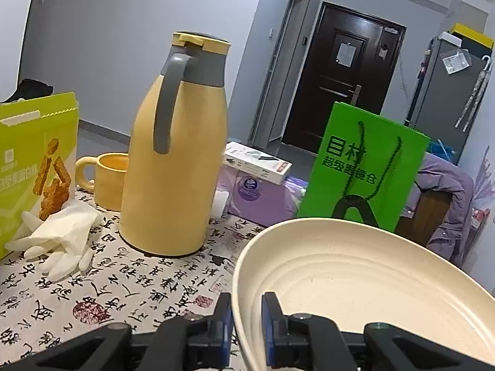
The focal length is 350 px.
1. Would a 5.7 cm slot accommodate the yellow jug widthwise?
no
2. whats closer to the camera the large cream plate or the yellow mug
the large cream plate
